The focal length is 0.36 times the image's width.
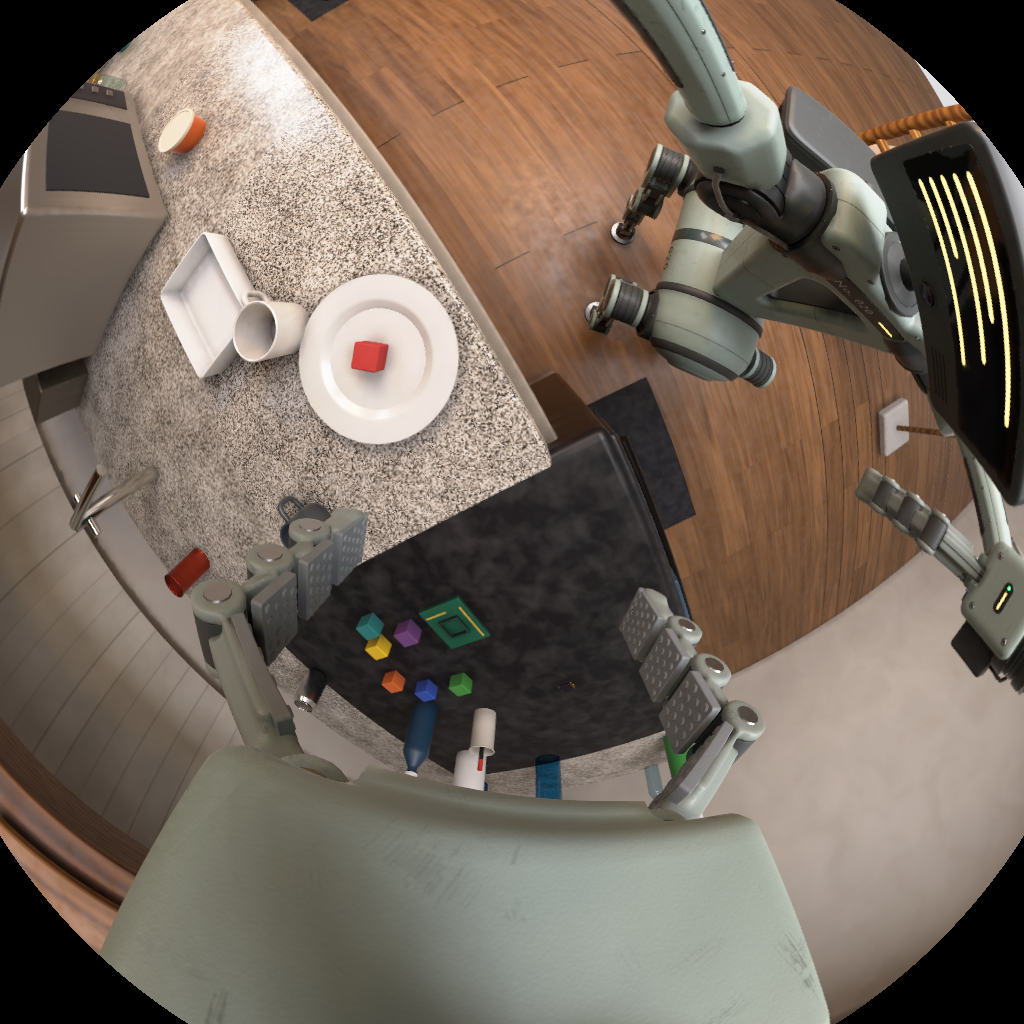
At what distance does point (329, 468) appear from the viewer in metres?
0.576

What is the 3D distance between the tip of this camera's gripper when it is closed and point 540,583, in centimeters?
53.9

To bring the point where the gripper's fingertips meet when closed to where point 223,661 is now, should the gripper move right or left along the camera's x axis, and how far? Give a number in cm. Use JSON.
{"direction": "left", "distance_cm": 5.7}

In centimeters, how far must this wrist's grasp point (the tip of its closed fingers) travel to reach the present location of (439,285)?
46.4

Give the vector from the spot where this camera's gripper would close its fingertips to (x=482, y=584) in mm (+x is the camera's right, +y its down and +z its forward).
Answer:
(-51, 110, 530)

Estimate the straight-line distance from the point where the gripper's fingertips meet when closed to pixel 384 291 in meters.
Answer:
0.472

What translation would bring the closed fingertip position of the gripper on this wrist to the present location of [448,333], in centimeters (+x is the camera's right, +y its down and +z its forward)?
(-8.3, -27.2, 31.0)

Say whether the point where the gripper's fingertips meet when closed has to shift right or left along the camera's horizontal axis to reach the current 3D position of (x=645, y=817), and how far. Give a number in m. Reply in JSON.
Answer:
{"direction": "right", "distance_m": 0.025}

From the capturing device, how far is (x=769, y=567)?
1677mm

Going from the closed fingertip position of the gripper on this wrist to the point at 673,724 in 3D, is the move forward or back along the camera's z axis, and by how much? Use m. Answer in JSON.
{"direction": "back", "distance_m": 0.053}

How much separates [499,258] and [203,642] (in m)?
1.393

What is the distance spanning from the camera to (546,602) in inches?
27.32

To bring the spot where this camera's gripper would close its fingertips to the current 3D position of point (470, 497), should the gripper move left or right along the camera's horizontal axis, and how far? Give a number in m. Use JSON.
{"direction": "left", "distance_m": 0.063}

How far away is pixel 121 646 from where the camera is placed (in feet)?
2.264

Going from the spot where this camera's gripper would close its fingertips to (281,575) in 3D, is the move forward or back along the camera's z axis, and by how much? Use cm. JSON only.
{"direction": "back", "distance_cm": 6.3}

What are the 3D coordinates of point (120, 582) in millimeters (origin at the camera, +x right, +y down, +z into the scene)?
(-1575, 284, 837)

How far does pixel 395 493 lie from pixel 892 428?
2.368 metres

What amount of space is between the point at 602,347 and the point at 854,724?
2597mm

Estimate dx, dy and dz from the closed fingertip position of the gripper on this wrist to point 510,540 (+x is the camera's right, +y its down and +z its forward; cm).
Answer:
(0.2, 2.3, 48.3)

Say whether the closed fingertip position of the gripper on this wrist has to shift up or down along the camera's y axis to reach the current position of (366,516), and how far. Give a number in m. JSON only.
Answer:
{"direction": "up", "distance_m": 0.025}
